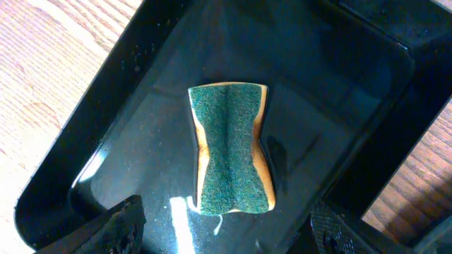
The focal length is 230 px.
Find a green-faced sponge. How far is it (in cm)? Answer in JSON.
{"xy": [232, 149], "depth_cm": 15.3}
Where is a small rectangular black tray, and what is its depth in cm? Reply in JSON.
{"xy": [85, 142], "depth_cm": 17.7}
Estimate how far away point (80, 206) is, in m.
0.19
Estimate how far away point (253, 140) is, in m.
0.15
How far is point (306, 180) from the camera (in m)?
0.18
